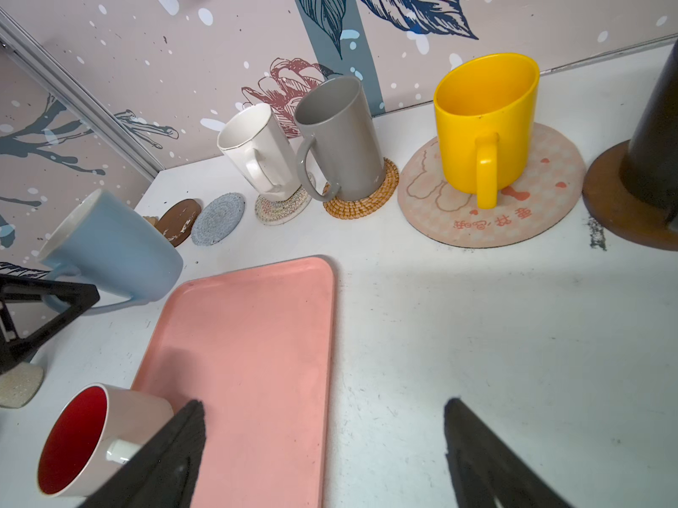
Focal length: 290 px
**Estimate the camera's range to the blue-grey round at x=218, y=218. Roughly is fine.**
~48 cm

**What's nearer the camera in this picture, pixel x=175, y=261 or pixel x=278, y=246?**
Pixel x=175, y=261

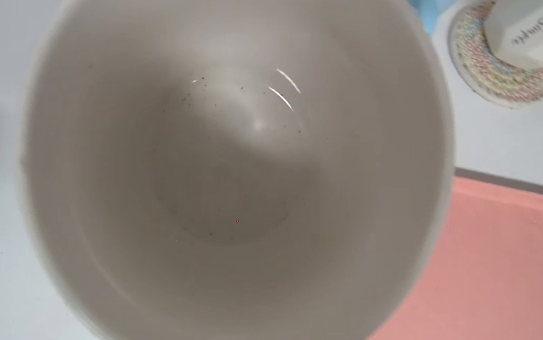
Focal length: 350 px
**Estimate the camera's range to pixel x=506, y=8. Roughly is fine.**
~31 cm

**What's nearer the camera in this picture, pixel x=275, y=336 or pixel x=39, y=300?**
Pixel x=275, y=336

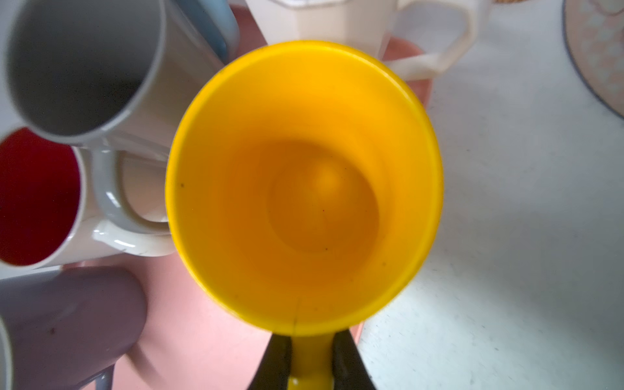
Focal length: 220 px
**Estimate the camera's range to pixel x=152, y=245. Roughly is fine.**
~14 cm

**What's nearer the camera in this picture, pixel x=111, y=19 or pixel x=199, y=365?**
Pixel x=111, y=19

